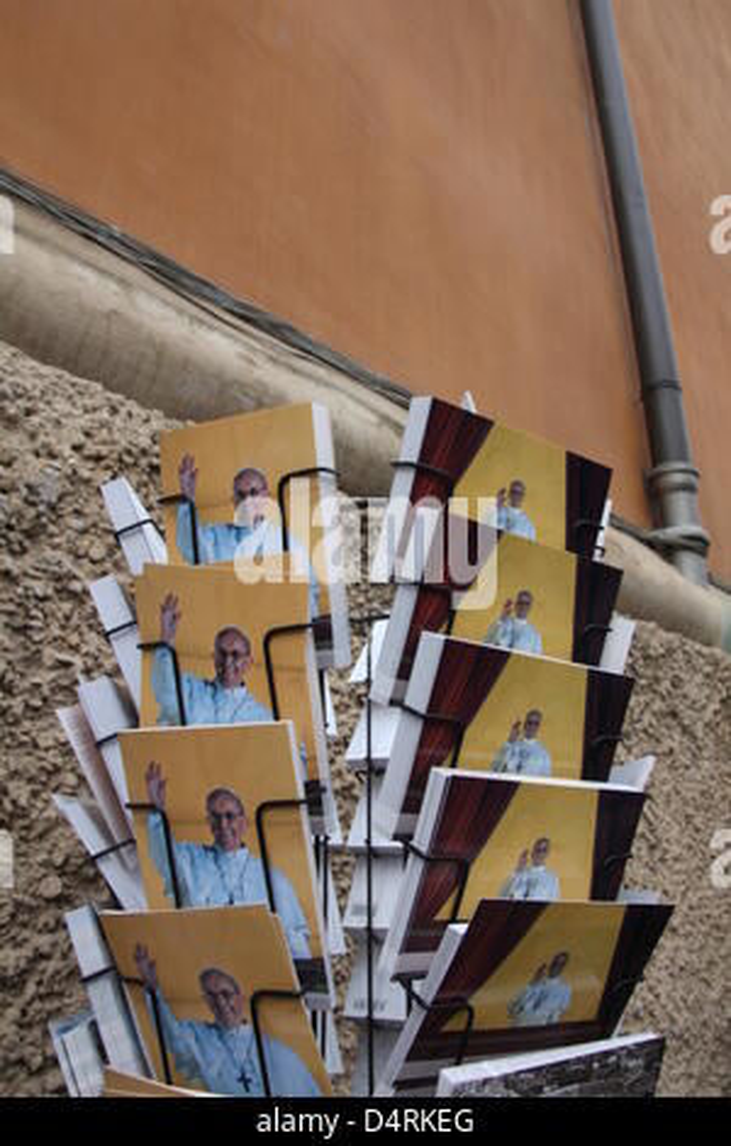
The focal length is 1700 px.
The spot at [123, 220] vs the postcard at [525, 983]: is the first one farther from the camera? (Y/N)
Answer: Y
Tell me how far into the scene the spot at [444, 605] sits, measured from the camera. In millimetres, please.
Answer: roughly 797 mm
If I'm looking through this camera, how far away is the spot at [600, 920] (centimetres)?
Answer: roughly 77.0 cm
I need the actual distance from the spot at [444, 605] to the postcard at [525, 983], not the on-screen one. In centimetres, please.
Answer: roughly 17.5 cm
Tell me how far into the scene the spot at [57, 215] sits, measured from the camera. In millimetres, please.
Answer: roughly 1011 mm
